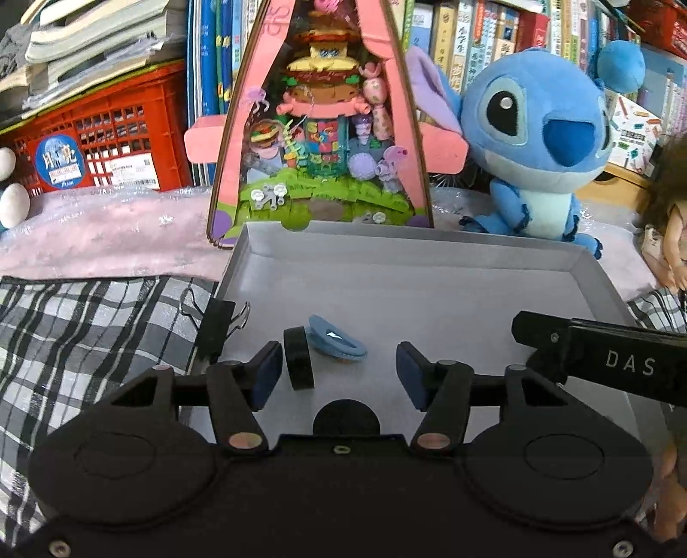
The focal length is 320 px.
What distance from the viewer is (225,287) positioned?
187 mm

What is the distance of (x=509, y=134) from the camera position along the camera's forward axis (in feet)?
0.644

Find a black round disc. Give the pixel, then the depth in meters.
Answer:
(299, 359), 0.151 meters

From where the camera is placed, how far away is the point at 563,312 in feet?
0.692

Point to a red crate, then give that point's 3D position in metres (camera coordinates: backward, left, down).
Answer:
[103,137], at (-0.253, 0.256, -0.143)

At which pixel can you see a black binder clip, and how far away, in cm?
(216, 326), 15.4 cm

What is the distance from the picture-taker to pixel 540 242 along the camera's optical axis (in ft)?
0.754

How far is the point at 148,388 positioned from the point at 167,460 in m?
0.039

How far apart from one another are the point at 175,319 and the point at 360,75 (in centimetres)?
19.7

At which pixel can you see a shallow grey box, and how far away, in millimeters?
(429, 274), 227 millimeters

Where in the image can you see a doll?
(670,223)

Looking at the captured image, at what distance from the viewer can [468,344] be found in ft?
0.620

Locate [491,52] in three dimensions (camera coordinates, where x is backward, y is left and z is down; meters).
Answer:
(-0.254, -0.160, -0.232)

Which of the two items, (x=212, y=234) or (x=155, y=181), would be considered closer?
(x=212, y=234)

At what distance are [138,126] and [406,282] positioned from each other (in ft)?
0.960

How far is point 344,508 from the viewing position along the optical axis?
42 mm

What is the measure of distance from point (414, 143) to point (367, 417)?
0.166 metres

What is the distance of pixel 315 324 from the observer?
0.180 metres

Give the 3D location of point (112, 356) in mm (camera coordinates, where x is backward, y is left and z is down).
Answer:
(-158, 144, 54)

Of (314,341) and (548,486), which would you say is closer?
(548,486)

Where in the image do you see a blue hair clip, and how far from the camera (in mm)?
(337, 341), 176 mm

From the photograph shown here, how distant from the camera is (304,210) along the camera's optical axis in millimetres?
234

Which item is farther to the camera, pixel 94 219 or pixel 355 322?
pixel 94 219
